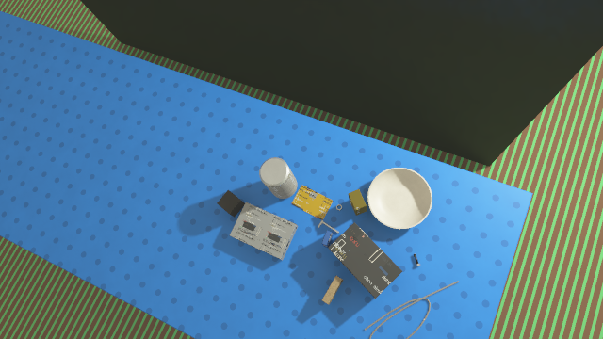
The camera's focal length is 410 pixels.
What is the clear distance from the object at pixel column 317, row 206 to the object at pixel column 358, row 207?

3.8cm

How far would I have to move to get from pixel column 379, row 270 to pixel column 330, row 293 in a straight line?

11.5cm

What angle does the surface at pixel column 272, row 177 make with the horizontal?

0°

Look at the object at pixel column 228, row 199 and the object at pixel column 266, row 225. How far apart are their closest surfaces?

0.8cm

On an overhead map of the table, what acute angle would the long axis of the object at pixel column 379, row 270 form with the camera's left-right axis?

48°

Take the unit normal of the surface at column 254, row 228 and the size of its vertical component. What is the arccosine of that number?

0°

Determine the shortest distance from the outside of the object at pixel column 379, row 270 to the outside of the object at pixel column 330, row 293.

2.3cm

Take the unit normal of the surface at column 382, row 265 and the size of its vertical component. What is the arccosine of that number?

0°

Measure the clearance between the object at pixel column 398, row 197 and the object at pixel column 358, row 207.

0.7cm

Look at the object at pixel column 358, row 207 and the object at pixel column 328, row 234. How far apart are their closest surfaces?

7.0cm

